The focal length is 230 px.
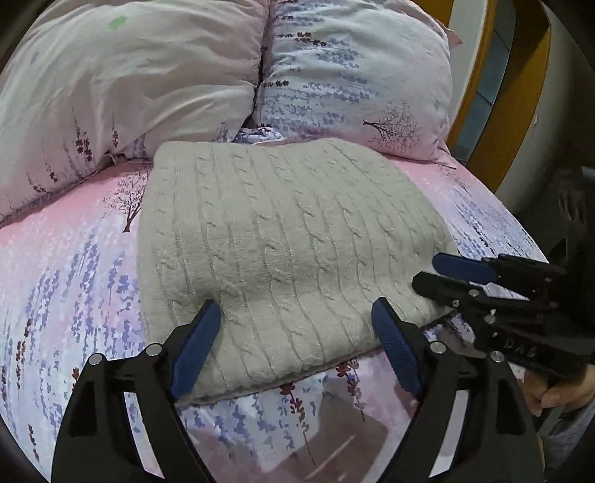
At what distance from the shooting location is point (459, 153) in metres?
1.232

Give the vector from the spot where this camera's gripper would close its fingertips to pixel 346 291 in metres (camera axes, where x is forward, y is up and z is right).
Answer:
(0.002, 0.005, 0.030)

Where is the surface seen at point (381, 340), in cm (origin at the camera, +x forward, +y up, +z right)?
(9.7, -4.7, 4.1)

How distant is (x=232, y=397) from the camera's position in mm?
103

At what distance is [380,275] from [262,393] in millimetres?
105

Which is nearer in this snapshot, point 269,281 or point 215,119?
point 269,281

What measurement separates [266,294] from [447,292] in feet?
0.370

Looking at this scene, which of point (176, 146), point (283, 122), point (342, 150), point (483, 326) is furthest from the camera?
point (283, 122)

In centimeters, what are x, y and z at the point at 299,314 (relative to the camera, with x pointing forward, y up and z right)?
(11.4, -3.7, 0.2)

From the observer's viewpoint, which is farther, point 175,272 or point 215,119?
point 215,119

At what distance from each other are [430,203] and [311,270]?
143 mm

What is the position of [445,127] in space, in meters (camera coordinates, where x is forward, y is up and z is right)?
(0.413, 0.272, 0.355)

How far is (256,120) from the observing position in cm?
30.8

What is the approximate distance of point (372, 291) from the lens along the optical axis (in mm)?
136

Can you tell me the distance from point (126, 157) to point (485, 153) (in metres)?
1.877

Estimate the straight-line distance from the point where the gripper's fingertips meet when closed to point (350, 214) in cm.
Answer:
6.8

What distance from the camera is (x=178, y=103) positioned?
20.4 centimetres

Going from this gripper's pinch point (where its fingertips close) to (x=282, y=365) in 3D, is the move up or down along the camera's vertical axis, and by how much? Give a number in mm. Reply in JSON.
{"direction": "down", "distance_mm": 23}

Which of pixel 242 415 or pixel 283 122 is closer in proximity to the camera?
pixel 242 415

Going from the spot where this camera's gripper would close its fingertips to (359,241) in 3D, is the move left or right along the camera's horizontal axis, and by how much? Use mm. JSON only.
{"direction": "right", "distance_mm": 40}

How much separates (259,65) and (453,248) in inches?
13.30

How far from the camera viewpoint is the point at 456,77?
17.34 inches

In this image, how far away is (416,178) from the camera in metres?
0.343

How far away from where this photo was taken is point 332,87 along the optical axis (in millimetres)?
272

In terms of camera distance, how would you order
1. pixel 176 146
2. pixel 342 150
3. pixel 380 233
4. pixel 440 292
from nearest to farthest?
pixel 440 292 → pixel 380 233 → pixel 176 146 → pixel 342 150

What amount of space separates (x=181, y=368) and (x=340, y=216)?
0.411 ft

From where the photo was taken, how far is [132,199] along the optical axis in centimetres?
19.8
